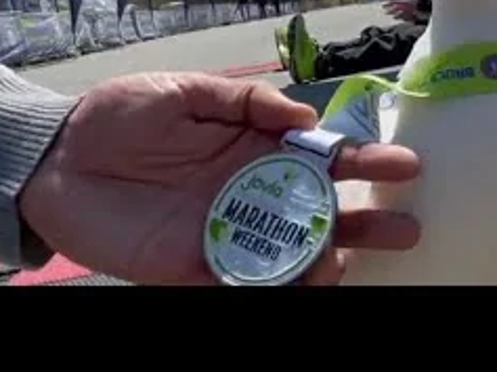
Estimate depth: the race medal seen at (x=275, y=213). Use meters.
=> Its depth is about 0.756 m.
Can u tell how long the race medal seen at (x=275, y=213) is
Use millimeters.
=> I make the race medal seen at (x=275, y=213) about 99 mm.
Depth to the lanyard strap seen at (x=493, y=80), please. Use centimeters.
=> Close to 81.8 cm.
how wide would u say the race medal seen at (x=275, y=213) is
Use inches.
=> I'd say 2.5 in.
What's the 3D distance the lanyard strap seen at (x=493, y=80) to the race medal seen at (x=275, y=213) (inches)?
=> That's roughly 6.0 in.
